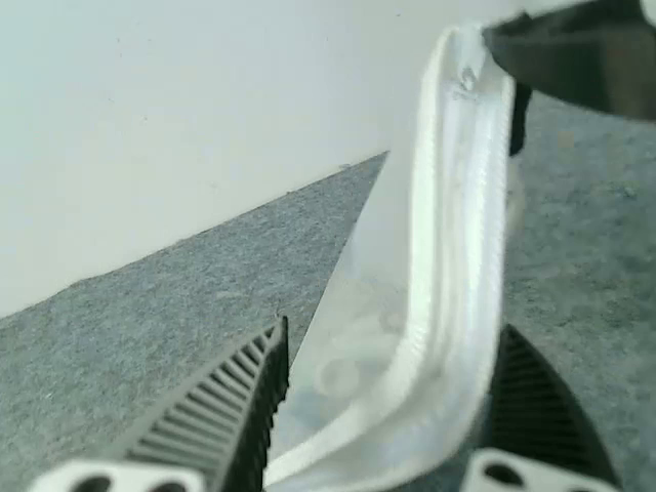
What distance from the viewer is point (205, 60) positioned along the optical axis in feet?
1.293

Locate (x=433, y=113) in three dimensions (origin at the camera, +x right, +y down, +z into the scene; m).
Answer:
(0.034, -0.044, 0.149)

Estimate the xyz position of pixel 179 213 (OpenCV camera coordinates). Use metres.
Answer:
(-0.145, -0.035, 0.453)

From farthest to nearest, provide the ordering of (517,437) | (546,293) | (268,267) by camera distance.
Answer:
(268,267), (546,293), (517,437)

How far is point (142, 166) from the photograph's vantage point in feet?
1.381

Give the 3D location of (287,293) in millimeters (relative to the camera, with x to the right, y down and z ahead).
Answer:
(-30, 33, 345)

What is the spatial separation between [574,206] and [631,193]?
0.119 ft

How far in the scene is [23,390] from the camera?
0.355 metres

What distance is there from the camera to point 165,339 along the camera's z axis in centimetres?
34.8

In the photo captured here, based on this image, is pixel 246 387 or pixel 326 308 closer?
pixel 246 387

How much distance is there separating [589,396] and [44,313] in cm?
43.4

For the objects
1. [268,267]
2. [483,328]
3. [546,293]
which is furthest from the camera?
[268,267]

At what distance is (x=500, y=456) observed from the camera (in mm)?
71

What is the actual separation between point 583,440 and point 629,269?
228 mm

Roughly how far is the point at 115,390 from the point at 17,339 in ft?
0.495

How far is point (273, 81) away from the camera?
1.389 ft

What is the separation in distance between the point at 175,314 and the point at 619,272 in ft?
1.006

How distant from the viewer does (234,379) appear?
101mm

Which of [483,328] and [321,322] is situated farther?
[321,322]

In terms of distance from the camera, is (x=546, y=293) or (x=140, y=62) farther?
(x=140, y=62)

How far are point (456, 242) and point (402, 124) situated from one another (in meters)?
0.375

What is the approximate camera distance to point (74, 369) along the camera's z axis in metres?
0.354

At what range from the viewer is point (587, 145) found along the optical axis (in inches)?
14.37
